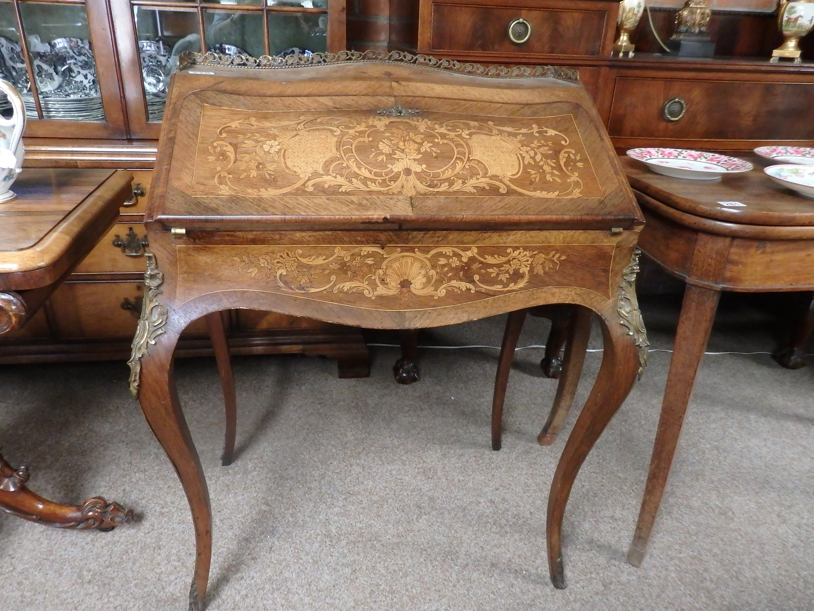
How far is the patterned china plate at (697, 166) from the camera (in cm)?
127.5
